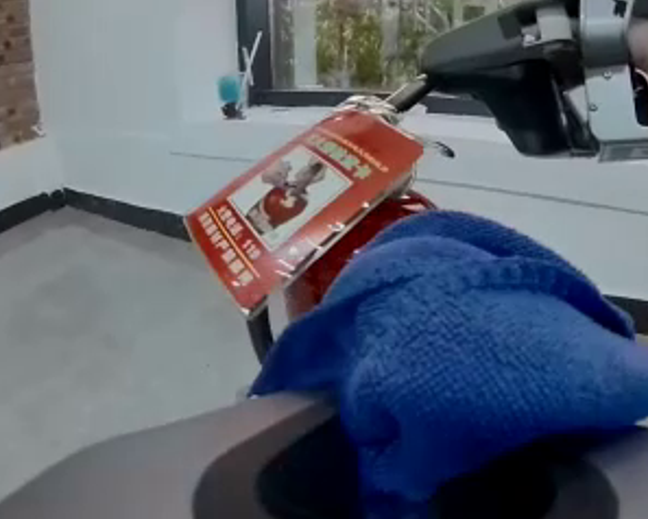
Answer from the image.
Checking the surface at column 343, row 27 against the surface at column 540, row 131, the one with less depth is the surface at column 540, row 131.
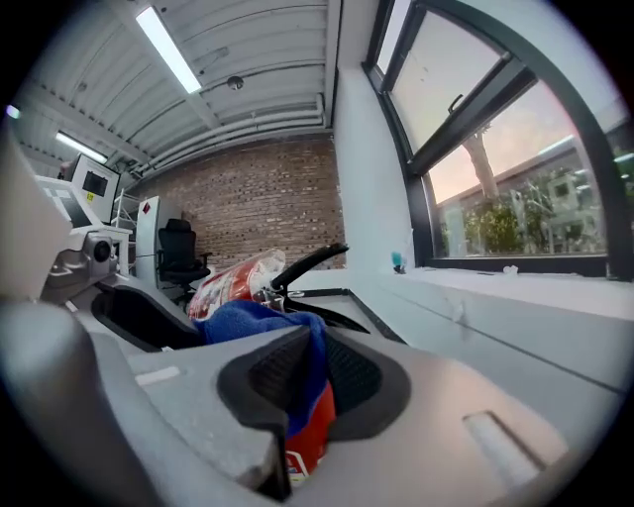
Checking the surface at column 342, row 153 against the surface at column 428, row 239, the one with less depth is the surface at column 428, row 239.
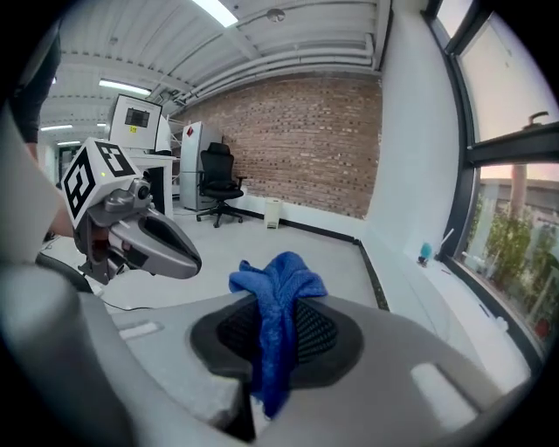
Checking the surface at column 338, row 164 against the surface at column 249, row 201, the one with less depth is the surface at column 338, row 164.
